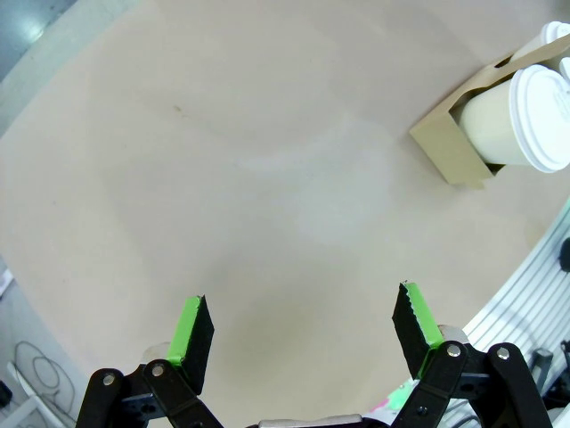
Depth of pixel x=401, y=359 from the viewer (centimetres)? 36.0
Give the depth of pixel x=331, y=113 relative to the camera. [centimetres] 34.6
In this picture, how far from the camera is pixel x=173, y=175 (centimetres)? 33.9
What's the z-distance of pixel x=208, y=160 from the camera (centimetres)? 34.1
Tell me the distance between the camera and pixel x=526, y=231. [centimetres] 36.6
Is the separation between pixel x=94, y=139 and the camera under 56 cm? Answer yes or no. yes
I'd like the distance from the camera to pixel x=256, y=266. [centimetres] 34.7
